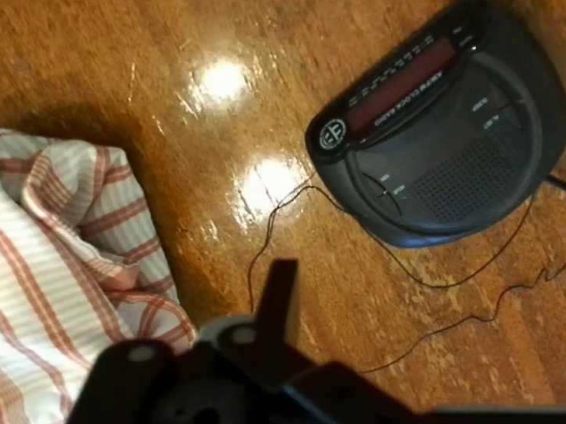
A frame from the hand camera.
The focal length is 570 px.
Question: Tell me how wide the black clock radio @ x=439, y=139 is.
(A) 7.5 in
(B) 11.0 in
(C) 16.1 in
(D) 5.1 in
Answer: D

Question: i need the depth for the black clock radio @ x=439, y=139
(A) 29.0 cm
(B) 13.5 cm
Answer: A

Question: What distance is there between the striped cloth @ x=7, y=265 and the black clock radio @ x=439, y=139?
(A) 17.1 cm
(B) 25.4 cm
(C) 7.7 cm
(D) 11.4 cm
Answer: B

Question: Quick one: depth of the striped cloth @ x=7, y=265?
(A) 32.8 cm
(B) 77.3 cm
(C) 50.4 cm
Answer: A

